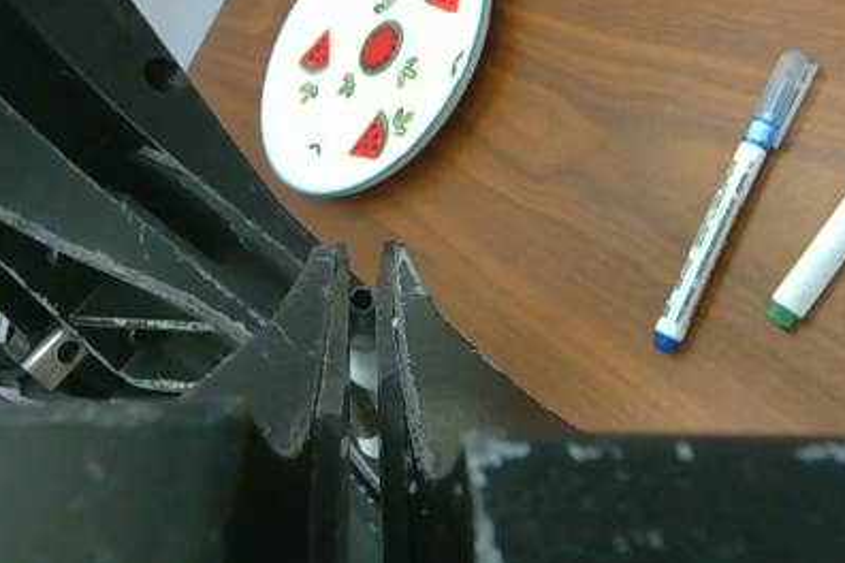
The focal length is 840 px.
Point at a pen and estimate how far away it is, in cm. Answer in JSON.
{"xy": [794, 69], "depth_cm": 34.3}
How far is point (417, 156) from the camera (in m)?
0.503
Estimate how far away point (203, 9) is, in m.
0.779
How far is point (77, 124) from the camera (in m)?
0.184
